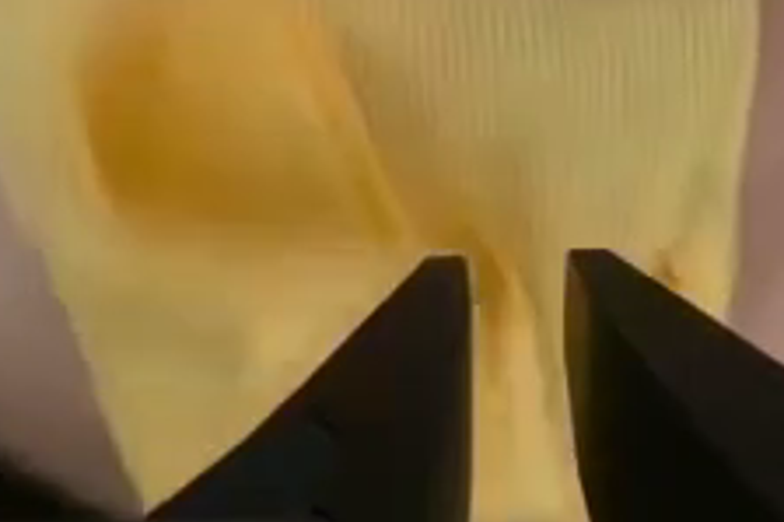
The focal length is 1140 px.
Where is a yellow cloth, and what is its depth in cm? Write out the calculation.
Location: (281, 113)
Edges: (13, 202), (732, 261)
Apparent size = √((732 - 13)² + (261 - 202)²) = 721 px
Physical size ≈ 13.5 cm
Depth = focal length · physical size / apparent size = 1140 · 13.5 / 721 = 21.3 cm
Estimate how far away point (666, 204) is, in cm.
20.7
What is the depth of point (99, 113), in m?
0.195
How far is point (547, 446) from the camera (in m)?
0.214
